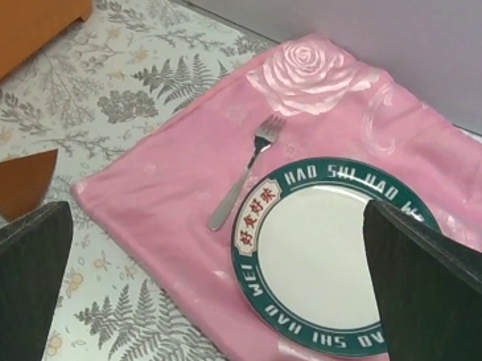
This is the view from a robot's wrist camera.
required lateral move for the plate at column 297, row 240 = right
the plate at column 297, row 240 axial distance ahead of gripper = 173 mm
